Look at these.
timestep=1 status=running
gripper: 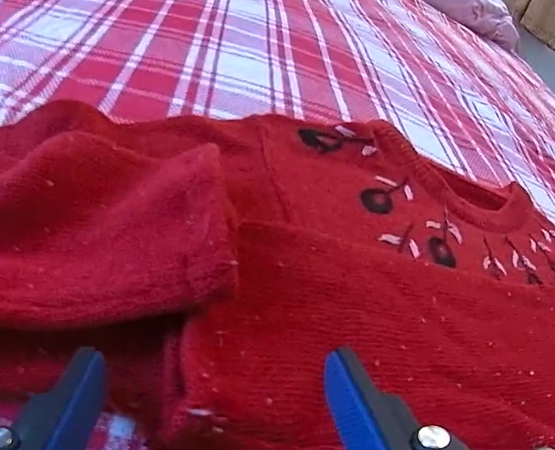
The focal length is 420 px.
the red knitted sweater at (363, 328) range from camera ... 15.7 centimeters.
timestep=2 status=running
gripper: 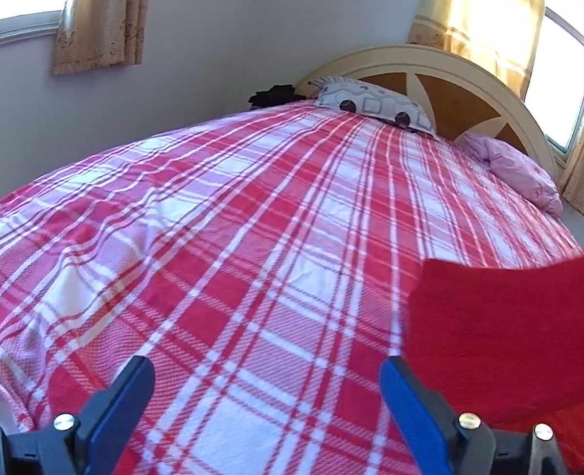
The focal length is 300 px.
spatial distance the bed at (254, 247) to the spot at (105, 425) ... 23.4 centimeters.
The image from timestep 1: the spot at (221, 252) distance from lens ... 13.8 centimeters.
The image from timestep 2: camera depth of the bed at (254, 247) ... 28.7 centimeters.
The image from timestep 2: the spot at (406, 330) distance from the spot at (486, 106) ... 179.0 centimeters.
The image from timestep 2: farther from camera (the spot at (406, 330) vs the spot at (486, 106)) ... The spot at (486, 106).
